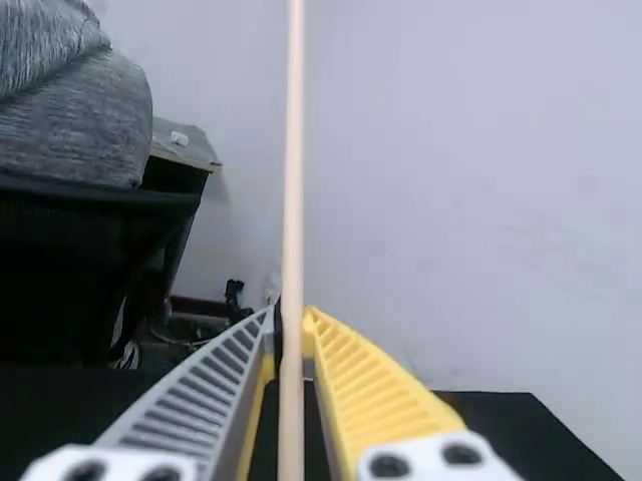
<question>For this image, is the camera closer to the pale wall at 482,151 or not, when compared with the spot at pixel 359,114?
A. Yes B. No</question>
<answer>A</answer>
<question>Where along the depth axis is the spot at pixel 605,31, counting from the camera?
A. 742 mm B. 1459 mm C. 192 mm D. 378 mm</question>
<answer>A</answer>
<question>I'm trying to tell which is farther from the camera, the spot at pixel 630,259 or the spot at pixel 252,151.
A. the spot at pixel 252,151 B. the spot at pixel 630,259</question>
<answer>A</answer>
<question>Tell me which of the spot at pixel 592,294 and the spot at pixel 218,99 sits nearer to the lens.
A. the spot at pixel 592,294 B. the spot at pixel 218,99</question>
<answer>A</answer>
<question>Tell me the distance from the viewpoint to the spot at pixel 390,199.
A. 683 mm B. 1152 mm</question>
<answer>B</answer>
